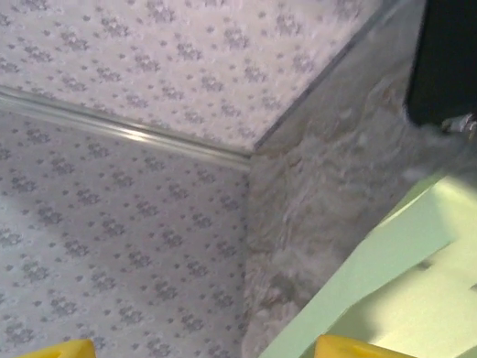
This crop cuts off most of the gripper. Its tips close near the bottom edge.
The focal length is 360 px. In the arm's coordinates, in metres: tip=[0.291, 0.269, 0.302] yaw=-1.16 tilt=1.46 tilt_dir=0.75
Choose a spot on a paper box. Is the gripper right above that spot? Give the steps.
Paper box: pixel (384, 265)
Where the gripper would land: right of the picture
Error right in the picture ≈ -0.011 m
Error up in the picture ≈ 0.055 m
Picture right, in the arm's axes = (cos(yaw), sin(yaw)) = (cos(-1.16), sin(-1.16)) = (0.399, -0.917)
Picture up, in the arm's axes = (-sin(yaw), cos(yaw)) = (0.917, 0.399)
Move = error right × picture right + error up × picture up = -0.011 × (0.399, -0.917) + 0.055 × (0.917, 0.399) = (0.046, 0.032) m
New position = tip + move = (0.291, 0.269) + (0.046, 0.032) = (0.337, 0.301) m
Length of the move = √(0.046² + 0.032²) = 0.056 m
Lined up (within 0.02 m)? 0.056 ≥ 0.02, so no
